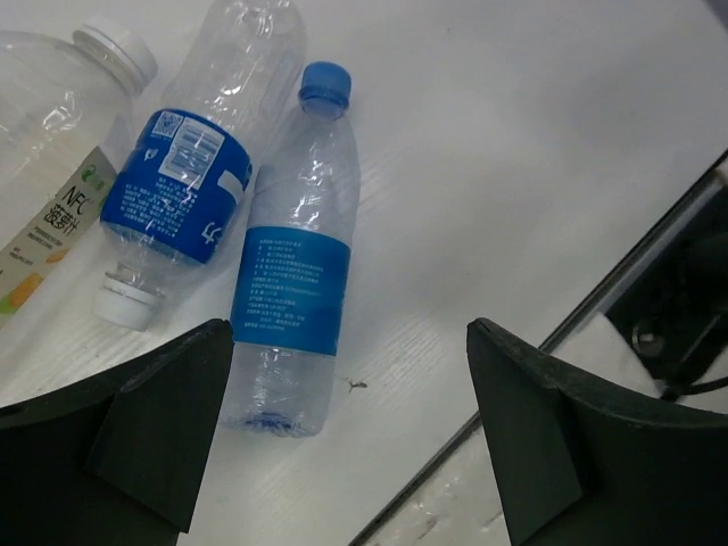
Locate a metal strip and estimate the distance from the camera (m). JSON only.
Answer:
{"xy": [619, 274], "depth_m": 0.366}

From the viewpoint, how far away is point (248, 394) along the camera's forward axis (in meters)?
0.23

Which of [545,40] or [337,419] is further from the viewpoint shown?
[545,40]

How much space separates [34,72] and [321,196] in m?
0.15

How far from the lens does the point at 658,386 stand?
35.4 cm

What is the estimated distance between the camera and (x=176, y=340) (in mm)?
122

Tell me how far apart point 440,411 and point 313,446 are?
89mm

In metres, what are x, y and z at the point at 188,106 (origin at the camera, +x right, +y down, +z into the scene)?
(-0.097, -0.093, 0.238)

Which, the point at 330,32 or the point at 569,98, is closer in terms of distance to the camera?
the point at 330,32

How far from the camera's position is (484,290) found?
12.96 inches

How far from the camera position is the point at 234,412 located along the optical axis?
9.18 inches

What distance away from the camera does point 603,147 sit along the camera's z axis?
1.263 feet

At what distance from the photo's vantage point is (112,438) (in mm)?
80

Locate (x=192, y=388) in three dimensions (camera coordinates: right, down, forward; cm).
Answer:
(-4.6, 2.9, 11.7)

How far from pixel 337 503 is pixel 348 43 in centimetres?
32.5

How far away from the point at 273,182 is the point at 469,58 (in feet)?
0.70

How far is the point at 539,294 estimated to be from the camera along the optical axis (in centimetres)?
34.1

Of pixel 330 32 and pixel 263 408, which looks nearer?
pixel 263 408

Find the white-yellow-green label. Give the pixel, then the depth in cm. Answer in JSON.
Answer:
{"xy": [57, 223], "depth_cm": 21.9}
